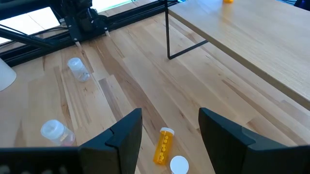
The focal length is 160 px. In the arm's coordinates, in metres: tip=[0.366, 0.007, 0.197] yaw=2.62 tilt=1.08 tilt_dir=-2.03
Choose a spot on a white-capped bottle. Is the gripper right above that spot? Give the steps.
White-capped bottle: pixel (179, 166)
Where the gripper would land: (177, 169)
Offset right in the picture ≈ 0.003 m
Offset up in the picture ≈ 0.005 m
Picture right, in the arm's axes = (cos(yaw), sin(yaw)) = (cos(2.62), sin(2.62)) = (-0.867, 0.498)
Picture up, in the arm's axes = (-sin(yaw), cos(yaw)) = (-0.498, -0.867)
Move = offset right × picture right + offset up × picture up = 0.003 × (-0.867, 0.498) + 0.005 × (-0.498, -0.867) = (-0.005, -0.003) m
Goal = tip + move = (0.366, 0.007) + (-0.005, -0.003) = (0.361, 0.004) m
Length of the move = √((-0.005)² + (-0.003)²) = 0.006 m
Lined up (within 0.02 m)? 0.006 < 0.02, so yes
